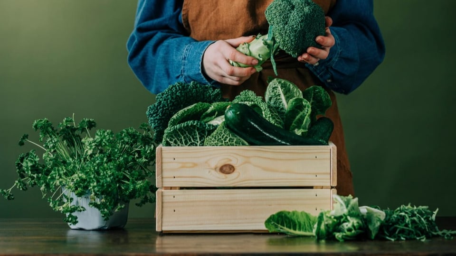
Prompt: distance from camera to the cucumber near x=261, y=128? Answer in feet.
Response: 5.8 feet

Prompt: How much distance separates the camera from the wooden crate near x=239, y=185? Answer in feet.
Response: 5.8 feet

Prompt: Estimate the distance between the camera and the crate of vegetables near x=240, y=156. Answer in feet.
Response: 5.8 feet

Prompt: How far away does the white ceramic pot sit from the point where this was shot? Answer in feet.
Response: 6.1 feet

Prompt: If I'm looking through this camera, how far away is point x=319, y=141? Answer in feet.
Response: 5.9 feet

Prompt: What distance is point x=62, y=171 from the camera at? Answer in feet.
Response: 6.1 feet

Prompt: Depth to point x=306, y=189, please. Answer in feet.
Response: 5.8 feet

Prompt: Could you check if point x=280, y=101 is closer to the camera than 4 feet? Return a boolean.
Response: false

